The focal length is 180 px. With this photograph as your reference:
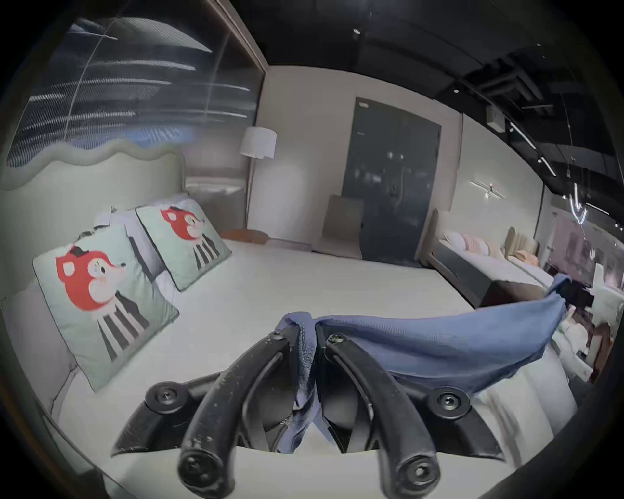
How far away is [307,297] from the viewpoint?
0.755m

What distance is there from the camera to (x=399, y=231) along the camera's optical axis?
107.19 inches

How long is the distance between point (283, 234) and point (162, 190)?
194.2 centimetres

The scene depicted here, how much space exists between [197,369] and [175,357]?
79 millimetres

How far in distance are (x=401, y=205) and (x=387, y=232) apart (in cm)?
47.1

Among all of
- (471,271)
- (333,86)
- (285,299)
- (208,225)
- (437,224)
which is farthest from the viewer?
(437,224)

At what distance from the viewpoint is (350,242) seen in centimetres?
177.2

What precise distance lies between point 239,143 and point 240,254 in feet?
5.588

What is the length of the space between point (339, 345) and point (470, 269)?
7.933 feet

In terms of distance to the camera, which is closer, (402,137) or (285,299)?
(285,299)

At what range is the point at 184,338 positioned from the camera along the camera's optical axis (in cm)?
43.2

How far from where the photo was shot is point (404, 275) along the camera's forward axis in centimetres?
108.0

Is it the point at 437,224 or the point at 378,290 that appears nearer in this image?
the point at 378,290

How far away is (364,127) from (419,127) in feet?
2.967

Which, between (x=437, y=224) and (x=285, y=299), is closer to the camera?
(x=285, y=299)

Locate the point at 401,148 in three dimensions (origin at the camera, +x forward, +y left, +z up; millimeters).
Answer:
(2261, -1308, 1477)

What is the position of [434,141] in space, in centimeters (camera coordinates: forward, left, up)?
(215.8, -191.2, 168.4)

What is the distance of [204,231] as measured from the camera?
0.822 metres

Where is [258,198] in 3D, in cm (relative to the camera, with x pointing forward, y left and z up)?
(253.0, 77.7, 73.3)

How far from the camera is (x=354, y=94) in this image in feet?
6.533

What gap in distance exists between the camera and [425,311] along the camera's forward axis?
2.414 ft

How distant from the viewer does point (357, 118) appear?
2140 millimetres

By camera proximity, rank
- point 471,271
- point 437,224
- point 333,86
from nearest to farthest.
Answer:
1. point 471,271
2. point 333,86
3. point 437,224
